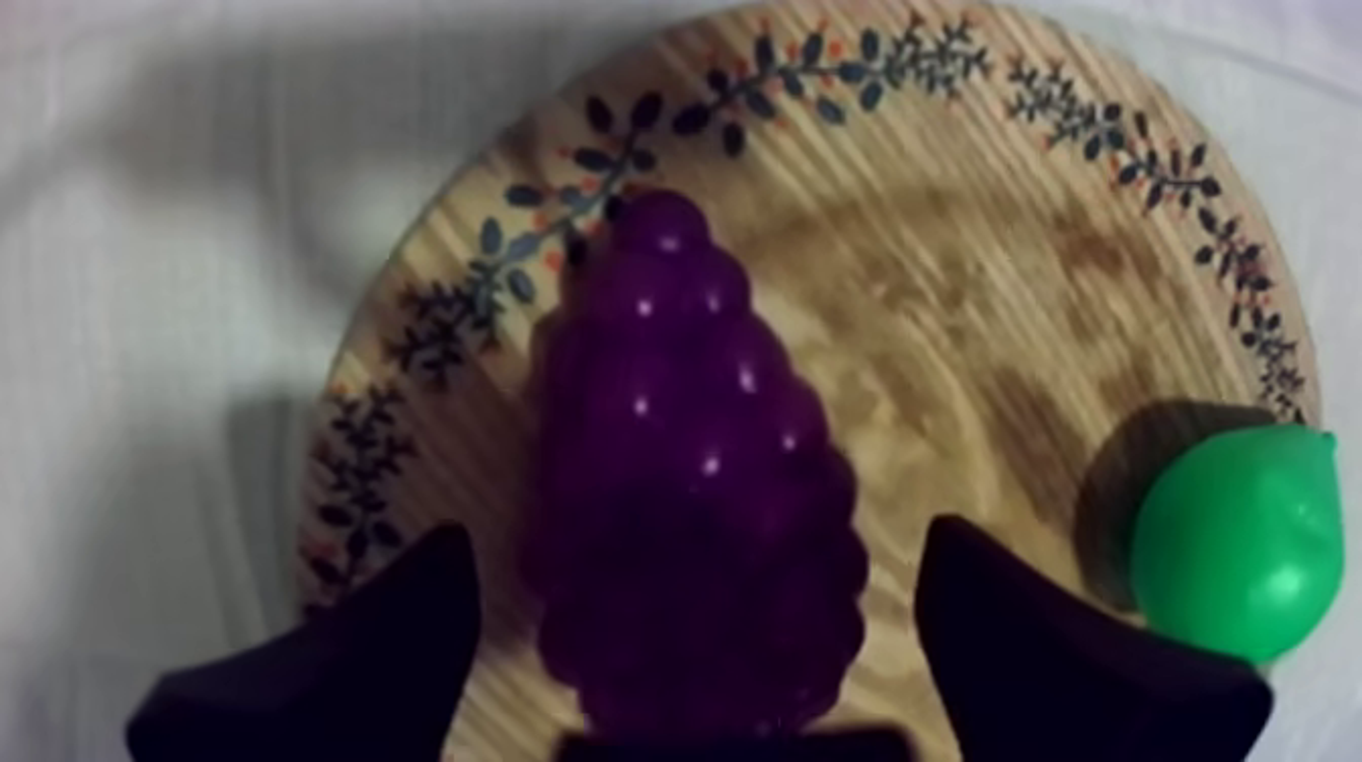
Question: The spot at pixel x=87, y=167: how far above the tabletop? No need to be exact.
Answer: 0 centimetres

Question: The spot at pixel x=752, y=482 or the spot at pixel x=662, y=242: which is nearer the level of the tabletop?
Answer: The spot at pixel x=662, y=242

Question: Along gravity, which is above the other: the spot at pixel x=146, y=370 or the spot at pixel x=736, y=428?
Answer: The spot at pixel x=736, y=428

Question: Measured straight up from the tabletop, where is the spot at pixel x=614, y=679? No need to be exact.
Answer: 5 centimetres

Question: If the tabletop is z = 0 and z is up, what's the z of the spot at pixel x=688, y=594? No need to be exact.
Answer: 5 centimetres

